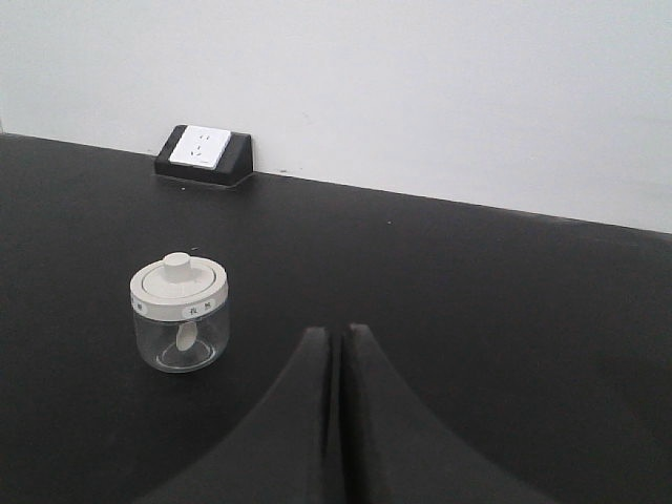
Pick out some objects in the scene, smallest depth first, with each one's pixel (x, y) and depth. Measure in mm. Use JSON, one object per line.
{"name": "clear jar with white lid", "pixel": [180, 303], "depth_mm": 411}
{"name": "black and white power outlet", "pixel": [206, 154], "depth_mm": 882}

